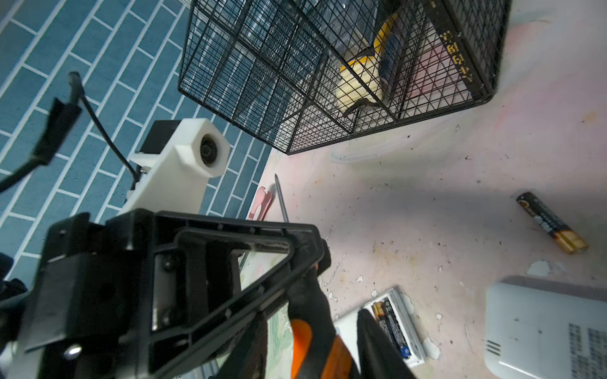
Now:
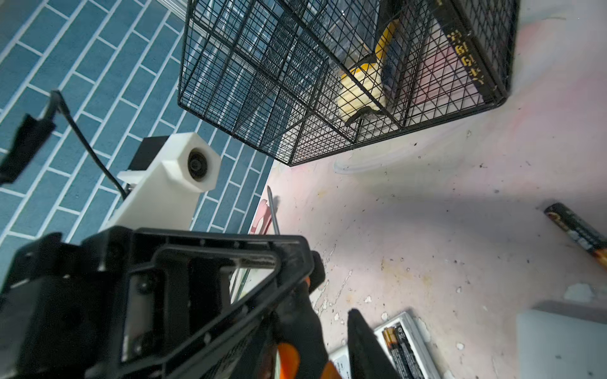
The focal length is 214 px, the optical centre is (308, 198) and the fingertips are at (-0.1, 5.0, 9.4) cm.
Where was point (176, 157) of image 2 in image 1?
[189, 142]
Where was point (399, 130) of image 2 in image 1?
[394, 122]
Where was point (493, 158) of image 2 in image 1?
[477, 151]
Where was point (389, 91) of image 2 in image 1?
[386, 84]
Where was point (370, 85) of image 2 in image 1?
[368, 78]
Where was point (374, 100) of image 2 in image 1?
[371, 93]
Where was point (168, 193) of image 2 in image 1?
[180, 177]
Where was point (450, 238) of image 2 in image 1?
[435, 223]
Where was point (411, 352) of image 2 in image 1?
[396, 322]
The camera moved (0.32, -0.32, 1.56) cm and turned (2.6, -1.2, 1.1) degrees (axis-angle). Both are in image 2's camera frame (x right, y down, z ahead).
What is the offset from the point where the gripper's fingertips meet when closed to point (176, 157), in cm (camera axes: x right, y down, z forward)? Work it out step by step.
Match in image 1: (189, 142)
Lens distortion: small
With the camera's turn undone = (189, 142) rotated by (-2.6, 1.2, -1.1) degrees = (195, 155)
Parallax in x = 195 - 176 = 19 px
Pixels from centre = 195 - 308 = -113 px
Depth = (focal length * move right - pixels from centre * move ahead) / parallax = (214 * 0.32 - (-113) * 1.56) / 19 = (68.48 - (-176.28)) / 19 = 244.76 / 19 = 12.9 cm
Right of the camera ~ -8.0 cm
Down from the camera ~ -2.3 cm
From the fingertips = (right, down, depth) - fingertips = (-8.0, -2.3, 12.9) - (-0.1, 5.0, 9.4) = (-7.9, -7.3, 3.5) cm
Between the fingers? no
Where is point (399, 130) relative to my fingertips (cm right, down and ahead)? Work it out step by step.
Match in image 1: (394, 122)
Lens distortion: small
With the camera's turn undone = (394, 122) rotated by (-2.6, 1.2, -1.1) degrees = (397, 131)
Parallax in x = 397 - 399 = -2 px, too small to triangulate
Depth by eye ~ 26.9 cm
Right of the camera ~ 11.4 cm
Down from the camera ~ -8.0 cm
From the fingertips = (right, down, depth) - fingertips = (11.4, -8.0, 26.9) - (-0.1, 5.0, 9.4) = (11.5, -13.0, 17.5) cm
Between the fingers? no
